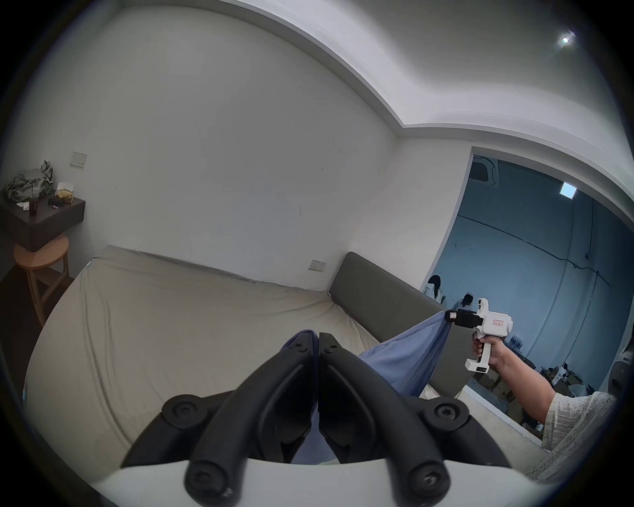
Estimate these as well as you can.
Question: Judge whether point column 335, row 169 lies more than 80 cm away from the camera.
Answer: yes

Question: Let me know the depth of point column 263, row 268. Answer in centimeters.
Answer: 147.4 cm

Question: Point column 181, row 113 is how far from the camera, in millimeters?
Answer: 739 mm

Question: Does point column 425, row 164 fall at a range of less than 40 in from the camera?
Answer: no

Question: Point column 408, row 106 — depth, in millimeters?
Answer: 1257 mm

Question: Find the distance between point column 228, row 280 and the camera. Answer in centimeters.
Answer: 125.6 cm

